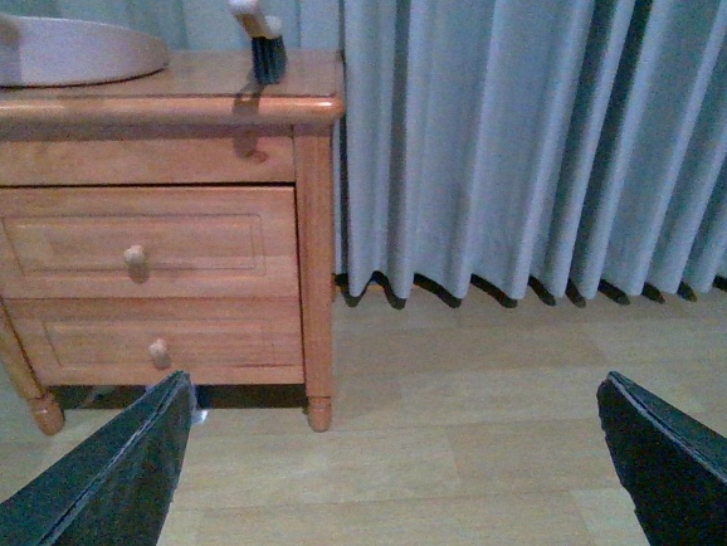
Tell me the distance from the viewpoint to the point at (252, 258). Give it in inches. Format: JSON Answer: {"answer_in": 24.1}
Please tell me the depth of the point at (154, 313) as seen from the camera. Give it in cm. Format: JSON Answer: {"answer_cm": 64.5}
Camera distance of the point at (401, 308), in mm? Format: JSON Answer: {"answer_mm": 1116}
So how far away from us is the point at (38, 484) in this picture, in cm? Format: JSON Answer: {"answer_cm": 6.9}
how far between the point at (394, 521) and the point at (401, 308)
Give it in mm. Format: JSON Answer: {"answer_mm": 515}
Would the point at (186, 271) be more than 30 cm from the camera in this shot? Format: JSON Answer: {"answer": true}
